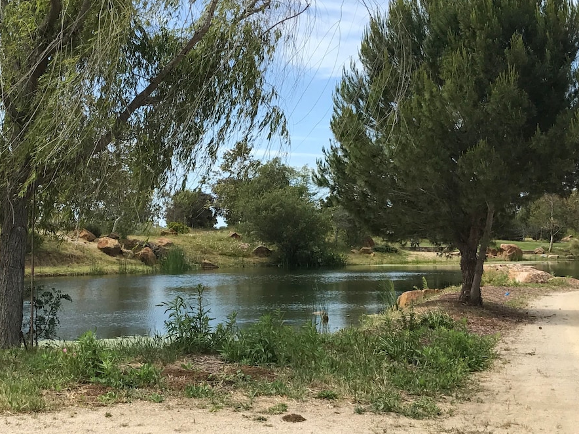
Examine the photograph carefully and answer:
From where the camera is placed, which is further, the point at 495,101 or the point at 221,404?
the point at 495,101

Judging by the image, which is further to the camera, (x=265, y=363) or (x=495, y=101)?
(x=495, y=101)

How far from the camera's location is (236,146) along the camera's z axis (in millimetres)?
8684

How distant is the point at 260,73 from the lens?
28.7 ft

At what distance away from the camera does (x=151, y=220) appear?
28.0ft

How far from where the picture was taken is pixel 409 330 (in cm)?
1119

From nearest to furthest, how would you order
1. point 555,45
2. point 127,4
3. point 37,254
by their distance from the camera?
point 127,4 < point 555,45 < point 37,254

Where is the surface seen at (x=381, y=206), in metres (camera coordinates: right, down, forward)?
(2.22, -0.25, 16.05)

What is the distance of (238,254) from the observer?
2010 inches

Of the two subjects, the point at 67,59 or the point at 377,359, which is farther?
the point at 377,359

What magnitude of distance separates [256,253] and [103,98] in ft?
147

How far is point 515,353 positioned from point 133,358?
19.6 ft

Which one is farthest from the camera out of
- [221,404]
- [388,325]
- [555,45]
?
[555,45]

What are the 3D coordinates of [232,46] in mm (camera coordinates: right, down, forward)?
(-719, -2153, 8328)

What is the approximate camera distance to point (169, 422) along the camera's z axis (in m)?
5.63

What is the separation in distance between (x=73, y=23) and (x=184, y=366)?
4.26 metres

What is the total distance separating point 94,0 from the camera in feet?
25.5

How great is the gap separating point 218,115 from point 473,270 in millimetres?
9730

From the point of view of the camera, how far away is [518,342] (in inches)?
458

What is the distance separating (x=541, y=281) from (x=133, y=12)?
21.1m

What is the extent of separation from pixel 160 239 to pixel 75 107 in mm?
41014

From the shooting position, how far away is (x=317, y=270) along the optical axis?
4584cm

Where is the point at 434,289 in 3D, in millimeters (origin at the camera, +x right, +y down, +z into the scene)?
(4768, 2405, 21788)
